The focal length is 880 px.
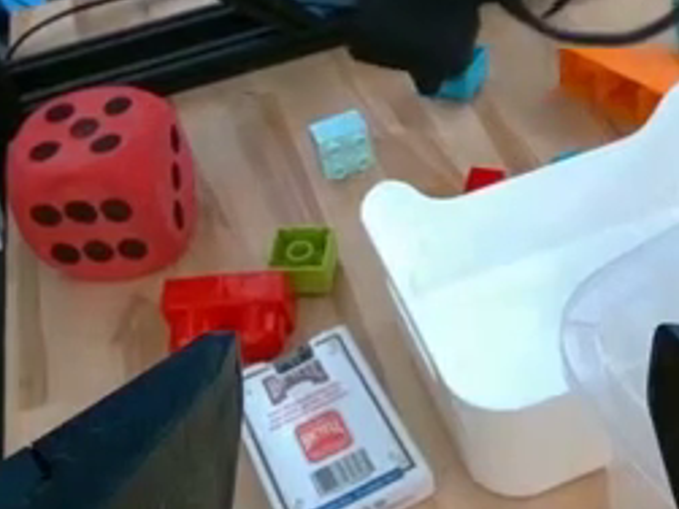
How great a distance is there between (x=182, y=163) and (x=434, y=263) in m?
0.165

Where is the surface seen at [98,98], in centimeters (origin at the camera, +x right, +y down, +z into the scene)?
(-13.3, -8.7, 49.6)

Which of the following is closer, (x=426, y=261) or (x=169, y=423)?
(x=169, y=423)

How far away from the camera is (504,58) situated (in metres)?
0.599

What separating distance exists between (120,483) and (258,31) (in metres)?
0.603

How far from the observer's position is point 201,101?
61.7 cm

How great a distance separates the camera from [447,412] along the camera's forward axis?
37.2 centimetres

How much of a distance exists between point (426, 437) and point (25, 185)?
241 millimetres

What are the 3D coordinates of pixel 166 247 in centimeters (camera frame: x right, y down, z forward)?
(-9.5, -0.4, 49.4)

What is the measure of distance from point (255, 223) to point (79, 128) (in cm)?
11.1

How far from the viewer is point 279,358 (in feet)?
1.398

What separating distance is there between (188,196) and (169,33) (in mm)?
194

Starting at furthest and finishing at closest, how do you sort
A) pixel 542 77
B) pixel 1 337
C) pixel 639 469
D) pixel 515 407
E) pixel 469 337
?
pixel 542 77 → pixel 1 337 → pixel 469 337 → pixel 515 407 → pixel 639 469

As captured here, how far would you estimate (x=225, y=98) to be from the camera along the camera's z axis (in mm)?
615

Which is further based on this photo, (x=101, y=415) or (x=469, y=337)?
(x=469, y=337)

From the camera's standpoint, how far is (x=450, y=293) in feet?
1.460

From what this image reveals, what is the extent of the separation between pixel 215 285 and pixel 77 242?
8.8 cm

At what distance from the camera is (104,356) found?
471mm

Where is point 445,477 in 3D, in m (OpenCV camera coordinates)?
(0.046, 0.097, 0.387)

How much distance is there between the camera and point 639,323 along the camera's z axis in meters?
0.270

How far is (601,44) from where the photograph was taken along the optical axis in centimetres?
53.7

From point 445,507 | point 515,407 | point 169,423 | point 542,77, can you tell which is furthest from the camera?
point 542,77

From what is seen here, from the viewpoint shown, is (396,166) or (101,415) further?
(396,166)
